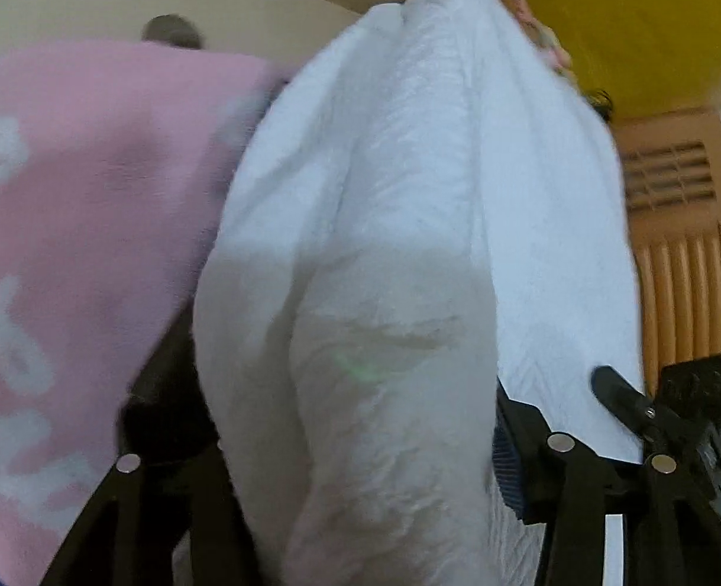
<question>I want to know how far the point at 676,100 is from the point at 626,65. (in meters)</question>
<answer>0.178 meters</answer>
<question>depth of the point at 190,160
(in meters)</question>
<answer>0.138 meters</answer>
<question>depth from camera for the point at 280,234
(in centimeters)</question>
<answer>9.7 centimeters</answer>
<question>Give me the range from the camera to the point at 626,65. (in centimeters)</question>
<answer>68.3 centimeters</answer>
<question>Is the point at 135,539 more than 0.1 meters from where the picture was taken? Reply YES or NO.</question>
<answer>NO</answer>
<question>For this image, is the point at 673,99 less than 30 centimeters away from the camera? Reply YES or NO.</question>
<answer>NO</answer>
